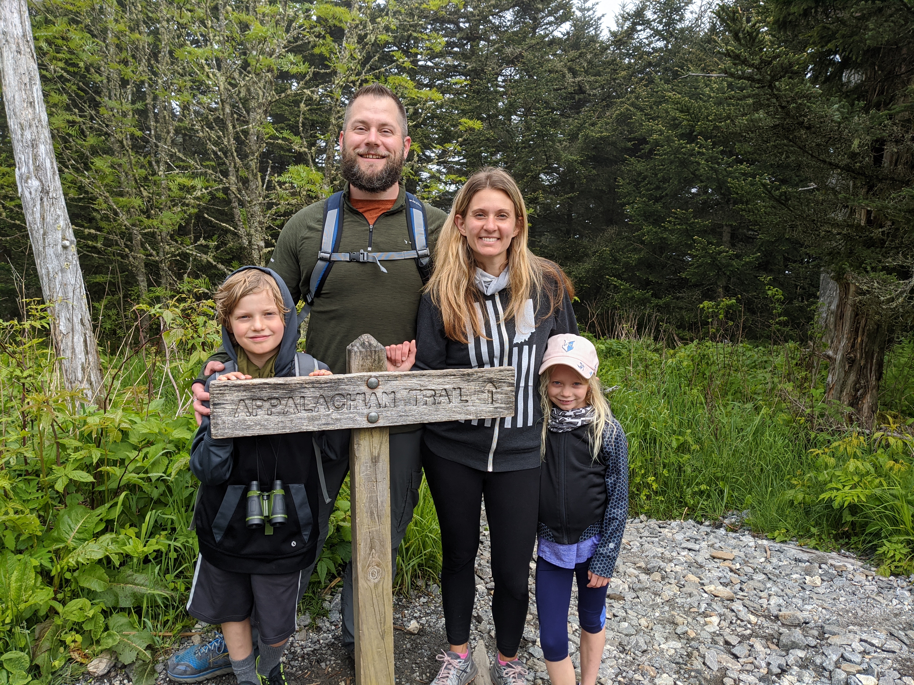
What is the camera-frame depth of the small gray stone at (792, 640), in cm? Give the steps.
Edges: (778, 641), (806, 641)
Actual size across the line of sight ~ 14.1 cm
Size in the image = 806 - 778 = 28 px
Focal length ~ 530 px
Depth = focal length * actual size / size in the image = 530 * 14.1 / 28 = 266.9 cm
